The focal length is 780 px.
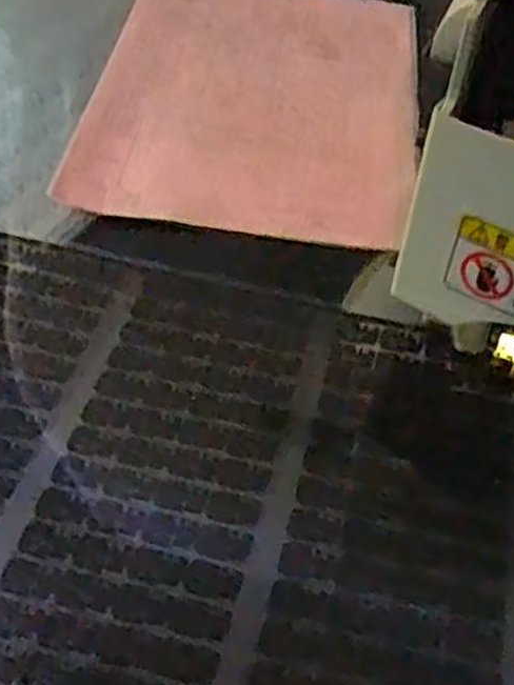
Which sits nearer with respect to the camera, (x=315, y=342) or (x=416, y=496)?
(x=416, y=496)

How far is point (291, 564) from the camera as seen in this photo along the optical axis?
1.020ft

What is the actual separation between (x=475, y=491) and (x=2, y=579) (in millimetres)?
200

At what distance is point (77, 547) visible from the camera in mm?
315

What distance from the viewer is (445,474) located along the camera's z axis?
0.342 m

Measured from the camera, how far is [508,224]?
29.1 centimetres

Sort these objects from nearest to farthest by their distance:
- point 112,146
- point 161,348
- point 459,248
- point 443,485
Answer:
point 459,248 → point 443,485 → point 161,348 → point 112,146

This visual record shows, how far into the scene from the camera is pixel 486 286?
30.9cm

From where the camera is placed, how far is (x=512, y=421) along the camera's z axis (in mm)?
365

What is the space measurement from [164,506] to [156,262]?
0.149 m

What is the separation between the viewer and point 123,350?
0.383m

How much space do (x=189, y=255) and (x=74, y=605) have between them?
0.669ft

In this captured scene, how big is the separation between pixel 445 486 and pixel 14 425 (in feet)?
0.635

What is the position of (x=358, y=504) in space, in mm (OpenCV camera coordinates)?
(44, 70, 331)

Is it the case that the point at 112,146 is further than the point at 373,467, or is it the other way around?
the point at 112,146

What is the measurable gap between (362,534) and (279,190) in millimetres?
233

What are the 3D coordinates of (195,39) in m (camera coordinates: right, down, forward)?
(-0.045, -0.222, 0.580)

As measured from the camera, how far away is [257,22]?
0.607 metres

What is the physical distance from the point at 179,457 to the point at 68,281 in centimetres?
12.3

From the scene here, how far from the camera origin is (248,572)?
1.010 feet

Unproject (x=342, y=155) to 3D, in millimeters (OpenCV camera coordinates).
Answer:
(55, -120, 501)

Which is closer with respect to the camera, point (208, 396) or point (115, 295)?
point (208, 396)

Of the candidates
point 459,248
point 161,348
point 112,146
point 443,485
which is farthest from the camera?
point 112,146
